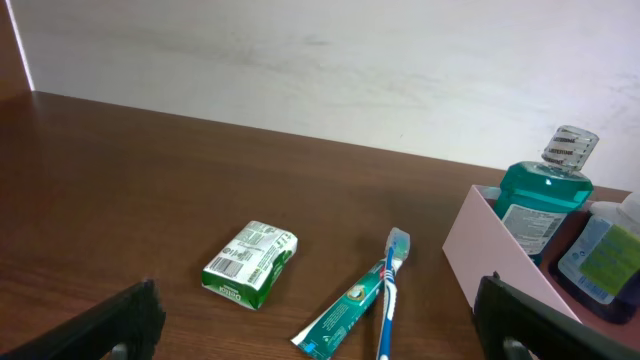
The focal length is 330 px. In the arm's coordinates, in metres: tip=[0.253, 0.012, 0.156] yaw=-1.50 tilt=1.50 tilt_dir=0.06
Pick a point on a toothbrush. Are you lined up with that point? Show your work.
Toothbrush: pixel (398, 243)
Where the gripper would land if it went straight down: below the picture
Gap right in the picture ~ 0.105 m
Gap up in the picture ~ 0.198 m
Picture right, in the arm's axes = (cos(yaw), sin(yaw)) = (cos(-1.50), sin(-1.50)) = (0.071, -0.997)
Picture up, in the arm's axes = (-sin(yaw), cos(yaw)) = (0.997, 0.071)
Move = gap right * picture right + gap up * picture up = 0.105 * (0.071, -0.997) + 0.198 * (0.997, 0.071) = (0.205, -0.091) m
Goal = tip + move = (0.253, 0.012) + (0.205, -0.091) = (0.458, -0.079) m
Distance to move = sqrt(0.205**2 + (-0.091)**2) = 0.224 m
Lined up (within 0.02 m)? 0.224 >= 0.02, so no
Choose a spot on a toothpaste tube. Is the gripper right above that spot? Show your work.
Toothpaste tube: pixel (318, 339)
Where the gripper would land if it went straight down: below the picture
Gap right in the picture ~ 0.025 m
Gap up in the picture ~ 0.093 m
Picture right, in the arm's axes = (cos(yaw), sin(yaw)) = (cos(-1.50), sin(-1.50)) = (0.071, -0.997)
Picture up, in the arm's axes = (-sin(yaw), cos(yaw)) = (0.997, 0.071)
Move = gap right * picture right + gap up * picture up = 0.025 * (0.071, -0.997) + 0.093 * (0.997, 0.071) = (0.094, -0.018) m
Goal = tip + move = (0.253, 0.012) + (0.094, -0.018) = (0.347, -0.006) m
Distance to move = sqrt(0.094**2 + (-0.018)**2) = 0.096 m
Lined up (within 0.02 m)? 0.096 >= 0.02, so no
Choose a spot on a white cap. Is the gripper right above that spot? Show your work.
White cap: pixel (572, 144)
Where the gripper would land if it went straight down: below the picture
Gap right in the picture ~ 0.223 m
Gap up in the picture ~ 0.195 m
Picture right, in the arm's axes = (cos(yaw), sin(yaw)) = (cos(-1.50), sin(-1.50)) = (0.071, -0.997)
Picture up, in the arm's axes = (-sin(yaw), cos(yaw)) = (0.997, 0.071)
Move = gap right * picture right + gap up * picture up = 0.223 * (0.071, -0.997) + 0.195 * (0.997, 0.071) = (0.210, -0.208) m
Goal = tip + move = (0.253, 0.012) + (0.210, -0.208) = (0.463, -0.196) m
Distance to move = sqrt(0.210**2 + (-0.208)**2) = 0.296 m
Lined up (within 0.02 m)? 0.296 >= 0.02, so no
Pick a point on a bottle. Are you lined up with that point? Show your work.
Bottle: pixel (547, 189)
Where the gripper would land if it went straight down: below the picture
Gap right in the picture ~ 0.224 m
Gap up in the picture ~ 0.195 m
Picture right, in the arm's axes = (cos(yaw), sin(yaw)) = (cos(-1.50), sin(-1.50)) = (0.071, -0.997)
Picture up, in the arm's axes = (-sin(yaw), cos(yaw)) = (0.997, 0.071)
Move = gap right * picture right + gap up * picture up = 0.224 * (0.071, -0.997) + 0.195 * (0.997, 0.071) = (0.210, -0.209) m
Goal = tip + move = (0.253, 0.012) + (0.210, -0.209) = (0.463, -0.197) m
Distance to move = sqrt(0.210**2 + (-0.209)**2) = 0.296 m
Lined up (within 0.02 m)? 0.296 >= 0.02, so no
